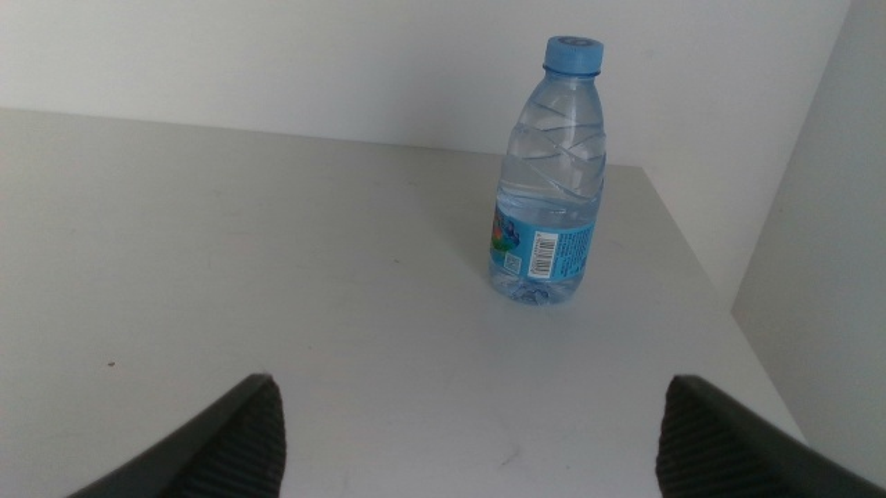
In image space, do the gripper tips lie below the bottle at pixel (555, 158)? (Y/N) Y
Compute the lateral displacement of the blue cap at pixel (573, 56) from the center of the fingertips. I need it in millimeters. right by 64 mm
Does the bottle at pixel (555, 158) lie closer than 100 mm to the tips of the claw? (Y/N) N
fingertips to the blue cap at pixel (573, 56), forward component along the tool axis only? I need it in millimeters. approximately 261 mm
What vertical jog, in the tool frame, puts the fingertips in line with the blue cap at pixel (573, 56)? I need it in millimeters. up by 50 mm
